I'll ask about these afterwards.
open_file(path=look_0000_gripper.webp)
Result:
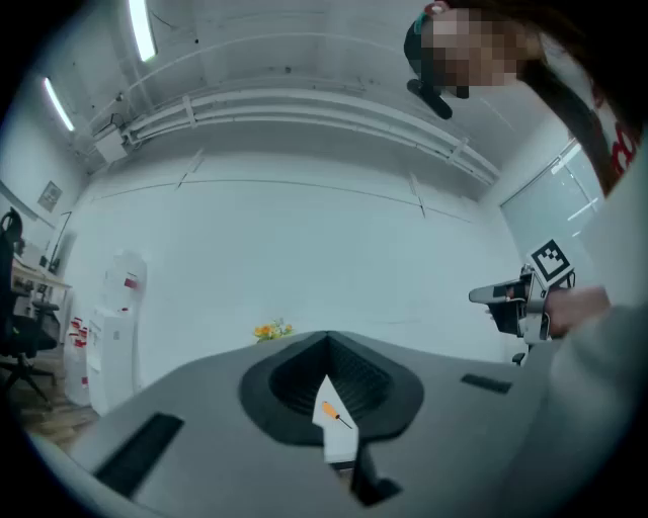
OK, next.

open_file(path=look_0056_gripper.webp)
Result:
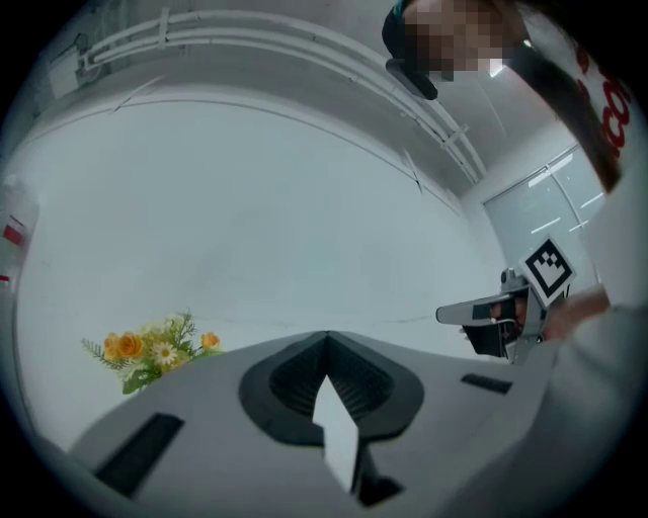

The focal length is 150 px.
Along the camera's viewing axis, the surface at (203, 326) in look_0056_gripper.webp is 28.8 centimetres out.
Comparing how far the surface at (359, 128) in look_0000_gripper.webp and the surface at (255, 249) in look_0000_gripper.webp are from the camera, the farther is the surface at (359, 128) in look_0000_gripper.webp.
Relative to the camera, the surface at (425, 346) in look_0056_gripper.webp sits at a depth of 55.2 centimetres.
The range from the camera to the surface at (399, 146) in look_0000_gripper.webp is 156.2 centimetres.
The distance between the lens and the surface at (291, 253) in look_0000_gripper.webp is 92.5 centimetres.
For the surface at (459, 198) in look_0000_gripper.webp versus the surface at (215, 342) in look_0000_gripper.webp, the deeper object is the surface at (459, 198) in look_0000_gripper.webp.
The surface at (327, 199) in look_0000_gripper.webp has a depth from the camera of 111.4 centimetres.
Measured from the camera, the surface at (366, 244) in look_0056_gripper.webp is 57.8 centimetres away.
